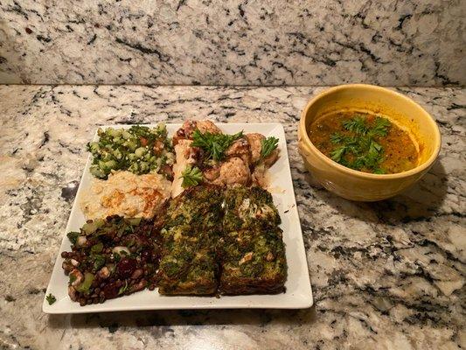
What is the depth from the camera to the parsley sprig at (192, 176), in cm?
39.9
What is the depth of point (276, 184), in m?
0.33
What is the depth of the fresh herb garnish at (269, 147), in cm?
43.1
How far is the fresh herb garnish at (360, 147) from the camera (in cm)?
39.0
